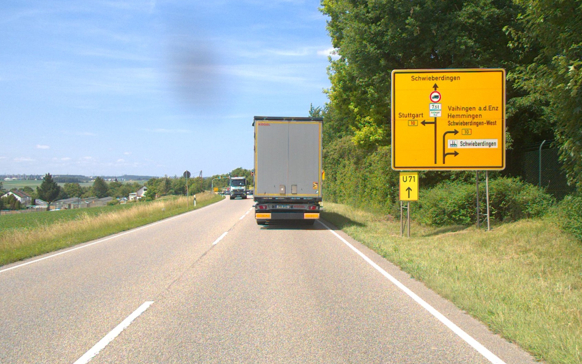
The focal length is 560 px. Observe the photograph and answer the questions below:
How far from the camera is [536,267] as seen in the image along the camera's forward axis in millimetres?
9978

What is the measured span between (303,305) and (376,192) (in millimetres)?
25679

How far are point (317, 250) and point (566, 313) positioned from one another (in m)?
7.68

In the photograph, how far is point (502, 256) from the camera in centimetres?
1236

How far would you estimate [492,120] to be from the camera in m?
17.3

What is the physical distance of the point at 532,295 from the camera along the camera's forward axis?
7.70 metres

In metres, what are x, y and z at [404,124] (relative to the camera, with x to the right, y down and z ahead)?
(3.59, -1.74, 17.50)

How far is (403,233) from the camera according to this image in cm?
1927

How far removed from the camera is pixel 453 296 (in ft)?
25.5

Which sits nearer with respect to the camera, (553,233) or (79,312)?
(79,312)

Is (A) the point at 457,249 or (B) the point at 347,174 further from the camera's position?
(B) the point at 347,174

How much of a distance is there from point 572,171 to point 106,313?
12012 millimetres

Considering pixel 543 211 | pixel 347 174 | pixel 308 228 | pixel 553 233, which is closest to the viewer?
pixel 553 233

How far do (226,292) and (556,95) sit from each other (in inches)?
357

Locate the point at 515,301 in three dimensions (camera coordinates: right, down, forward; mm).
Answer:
(2947, 1504, 7261)

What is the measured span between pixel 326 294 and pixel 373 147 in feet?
96.1

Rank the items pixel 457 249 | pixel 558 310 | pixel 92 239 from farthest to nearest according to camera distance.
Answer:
pixel 92 239 → pixel 457 249 → pixel 558 310

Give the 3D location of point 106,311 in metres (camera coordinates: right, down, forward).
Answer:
(-2.31, 1.54, 6.96)

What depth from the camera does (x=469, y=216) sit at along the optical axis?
63.1 ft

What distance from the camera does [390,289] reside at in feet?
28.0

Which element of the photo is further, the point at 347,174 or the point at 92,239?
the point at 347,174

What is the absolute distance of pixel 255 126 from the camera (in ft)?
63.9

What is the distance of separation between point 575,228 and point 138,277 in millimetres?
9473
